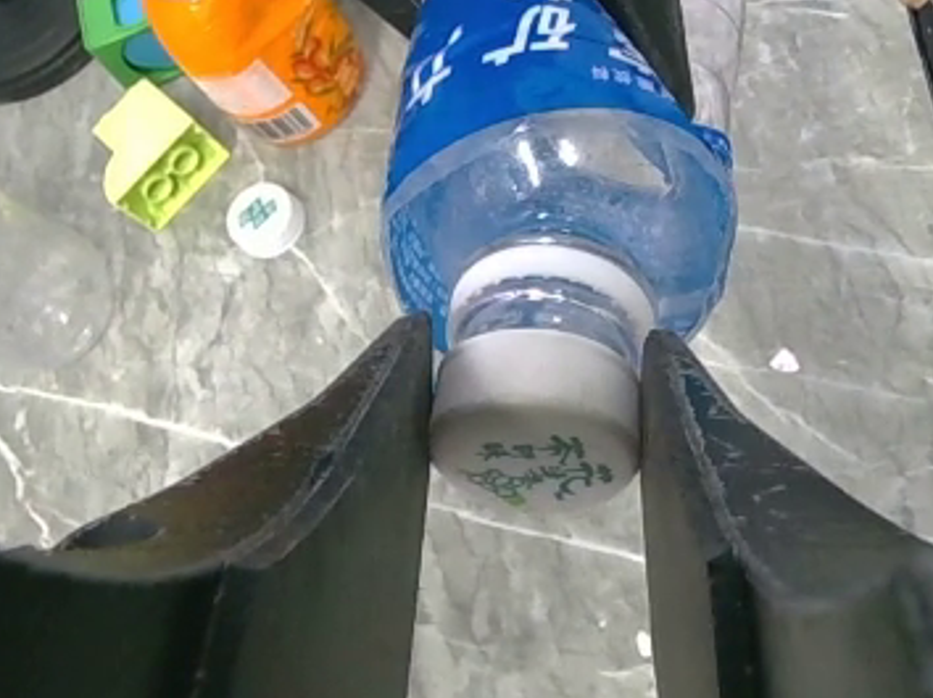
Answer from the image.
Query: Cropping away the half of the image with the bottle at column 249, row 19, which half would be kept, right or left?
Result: right
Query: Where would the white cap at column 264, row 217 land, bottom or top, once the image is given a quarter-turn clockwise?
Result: top
